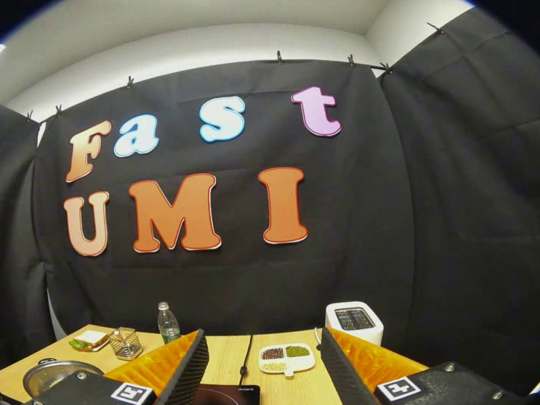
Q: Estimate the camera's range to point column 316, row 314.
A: 77.5 centimetres
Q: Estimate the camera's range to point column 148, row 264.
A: 80.2 centimetres
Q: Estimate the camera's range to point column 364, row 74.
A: 100.6 centimetres
